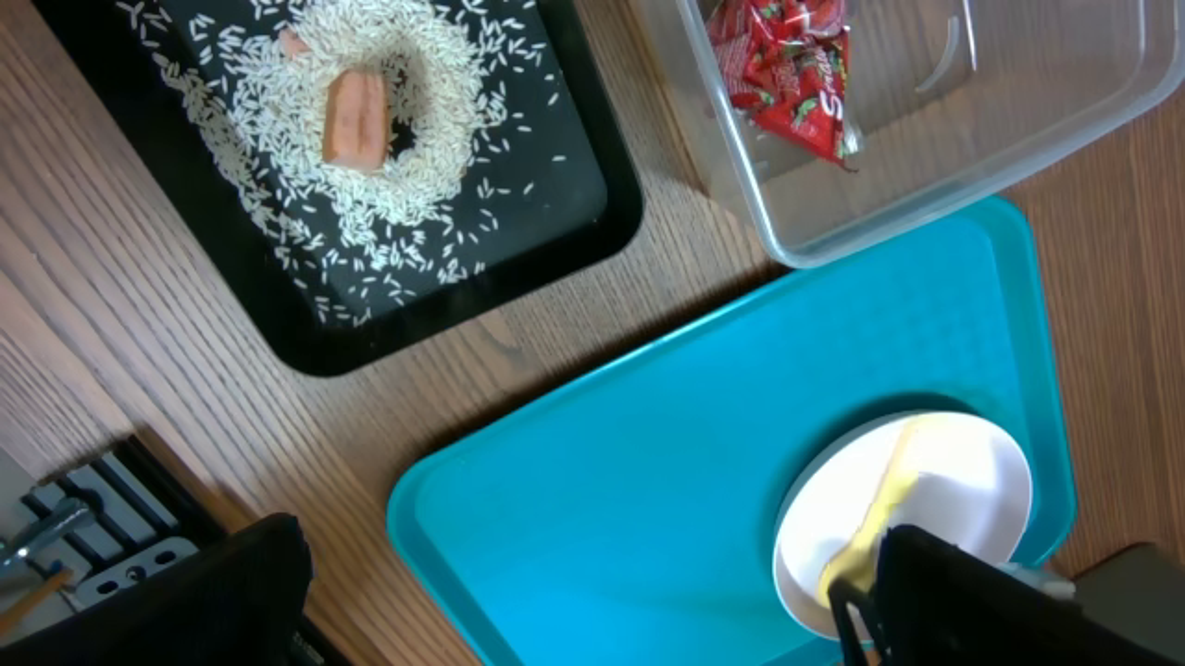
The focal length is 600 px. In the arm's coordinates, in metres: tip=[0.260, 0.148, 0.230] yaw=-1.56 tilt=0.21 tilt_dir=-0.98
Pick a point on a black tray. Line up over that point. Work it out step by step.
Black tray: pixel (548, 241)
Spot straight below the gripper: (516, 249)
Gap right in the image ≈ 0.017 m
Gap up in the image ≈ 0.005 m
Image right, in the arm's axes = (cos(yaw), sin(yaw)) = (cos(-1.56), sin(-1.56)) = (0.011, -1.000)
Image up, in the arm's axes = (-sin(yaw), cos(yaw)) = (1.000, 0.011)
Move = gap right * image right + gap up * image up = 0.017 * (0.011, -1.000) + 0.005 * (1.000, 0.011) = (0.005, -0.017) m
Goal = tip + move = (0.260, 0.148) + (0.005, -0.017) = (0.265, 0.131) m
Length of the move = sqrt(0.005^2 + (-0.017)^2) = 0.018 m
Lined up already (within 0.02 m)? 0.018 < 0.02, so yes
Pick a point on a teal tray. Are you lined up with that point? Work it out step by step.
Teal tray: pixel (582, 524)
Spot straight below the gripper: (516, 249)
Gap right in the image ≈ 0.035 m
Gap up in the image ≈ -0.177 m
Image right, in the arm's axes = (cos(yaw), sin(yaw)) = (cos(-1.56), sin(-1.56)) = (0.011, -1.000)
Image up, in the arm's axes = (-sin(yaw), cos(yaw)) = (1.000, 0.011)
Move = gap right * image right + gap up * image up = 0.035 * (0.011, -1.000) + (-0.177) * (1.000, 0.011) = (-0.177, -0.037) m
Goal = tip + move = (0.260, 0.148) + (-0.177, -0.037) = (0.083, 0.111) m
Length of the move = sqrt((-0.177)^2 + (-0.037)^2) = 0.181 m
Lined up (within 0.02 m)? 0.181 >= 0.02, so no
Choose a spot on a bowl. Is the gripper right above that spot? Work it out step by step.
Bowl: pixel (969, 502)
Spot straight below the gripper: (516, 249)
Gap right in the image ≈ 0.310 m
Gap up in the image ≈ -0.187 m
Image right, in the arm's axes = (cos(yaw), sin(yaw)) = (cos(-1.56), sin(-1.56)) = (0.011, -1.000)
Image up, in the arm's axes = (-sin(yaw), cos(yaw)) = (1.000, 0.011)
Move = gap right * image right + gap up * image up = 0.310 * (0.011, -1.000) + (-0.187) * (1.000, 0.011) = (-0.184, -0.312) m
Goal = tip + move = (0.260, 0.148) + (-0.184, -0.312) = (0.076, -0.164) m
Length of the move = sqrt((-0.184)^2 + (-0.312)^2) = 0.362 m
Lined up (within 0.02 m)? 0.362 >= 0.02, so no
